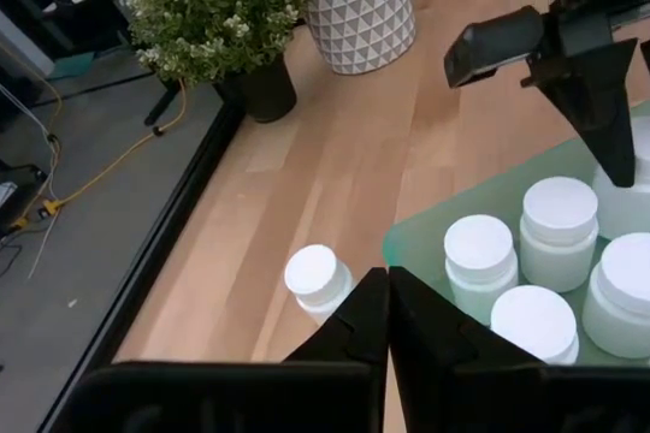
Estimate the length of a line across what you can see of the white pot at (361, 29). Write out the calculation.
Real size ~ 12.2 cm
Edge pixels: (313, 37), (413, 37)
Apparent size = 413 - 313 = 100 px
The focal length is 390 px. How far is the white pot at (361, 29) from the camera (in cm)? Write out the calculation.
Distance from the camera = focal length * real size / apparent size = 390 * 12.2 / 100 = 47.6 cm
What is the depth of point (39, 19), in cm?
343.7
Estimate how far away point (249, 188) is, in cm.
42.5
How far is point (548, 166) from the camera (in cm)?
24.1
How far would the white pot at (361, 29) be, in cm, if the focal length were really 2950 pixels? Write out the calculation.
Distance from the camera = focal length * real size / apparent size = 2950 * 12.2 / 100 = 359.9 cm
